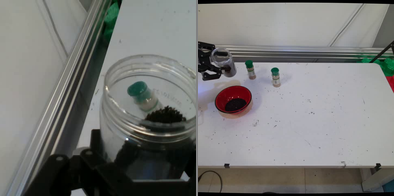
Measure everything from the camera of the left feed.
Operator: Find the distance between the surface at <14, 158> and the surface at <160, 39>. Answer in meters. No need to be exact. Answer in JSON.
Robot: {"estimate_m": 0.48}
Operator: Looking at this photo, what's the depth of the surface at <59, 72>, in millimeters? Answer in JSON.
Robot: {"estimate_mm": 847}
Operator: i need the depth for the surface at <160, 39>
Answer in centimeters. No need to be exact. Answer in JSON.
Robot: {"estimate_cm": 62}
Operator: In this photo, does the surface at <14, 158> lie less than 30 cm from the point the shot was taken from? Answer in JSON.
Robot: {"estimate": false}
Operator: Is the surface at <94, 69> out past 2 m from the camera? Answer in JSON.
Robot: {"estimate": false}
